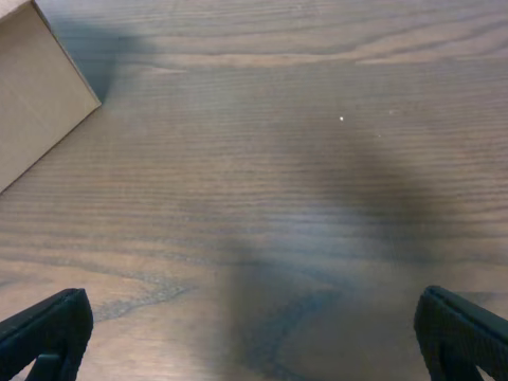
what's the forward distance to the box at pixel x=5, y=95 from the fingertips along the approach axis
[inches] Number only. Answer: 5.8
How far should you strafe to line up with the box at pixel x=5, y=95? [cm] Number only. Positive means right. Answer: -15.6
